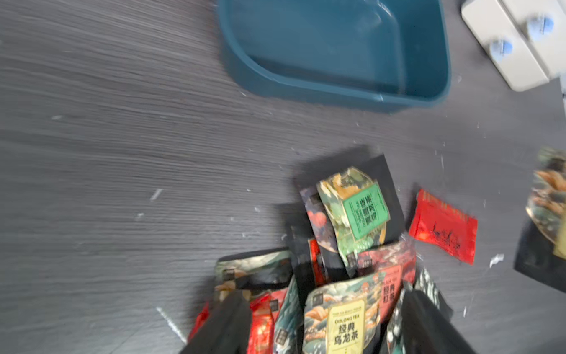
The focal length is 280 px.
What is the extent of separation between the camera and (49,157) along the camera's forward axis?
0.692 feet

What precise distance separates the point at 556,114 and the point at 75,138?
747mm

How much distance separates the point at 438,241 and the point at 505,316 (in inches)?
6.39

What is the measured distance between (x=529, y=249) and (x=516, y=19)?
357 millimetres

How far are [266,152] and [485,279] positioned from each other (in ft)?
1.086

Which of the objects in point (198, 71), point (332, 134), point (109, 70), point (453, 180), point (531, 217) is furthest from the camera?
point (453, 180)

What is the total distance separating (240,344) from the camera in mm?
95

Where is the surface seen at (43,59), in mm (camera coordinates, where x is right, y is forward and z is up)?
(-167, 214, 79)

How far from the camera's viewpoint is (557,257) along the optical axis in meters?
0.173

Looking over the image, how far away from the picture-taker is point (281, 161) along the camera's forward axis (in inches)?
10.62

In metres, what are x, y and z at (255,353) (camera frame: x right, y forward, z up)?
(-0.016, 0.200, -0.108)

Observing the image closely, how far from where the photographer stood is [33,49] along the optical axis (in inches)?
8.38

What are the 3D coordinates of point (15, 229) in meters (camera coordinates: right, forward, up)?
(-0.165, 0.202, -0.029)

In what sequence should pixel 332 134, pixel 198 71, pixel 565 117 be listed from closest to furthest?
pixel 198 71 < pixel 332 134 < pixel 565 117

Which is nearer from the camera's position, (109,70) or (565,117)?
(109,70)

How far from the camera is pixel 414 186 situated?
32.7 centimetres

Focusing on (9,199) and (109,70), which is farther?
(109,70)

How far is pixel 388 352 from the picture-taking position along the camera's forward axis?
0.257 metres

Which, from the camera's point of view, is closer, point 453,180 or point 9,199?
point 9,199

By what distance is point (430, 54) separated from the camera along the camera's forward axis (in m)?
0.298

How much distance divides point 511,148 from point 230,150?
0.450 meters

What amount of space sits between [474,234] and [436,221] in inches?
2.80

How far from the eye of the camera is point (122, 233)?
0.724 ft
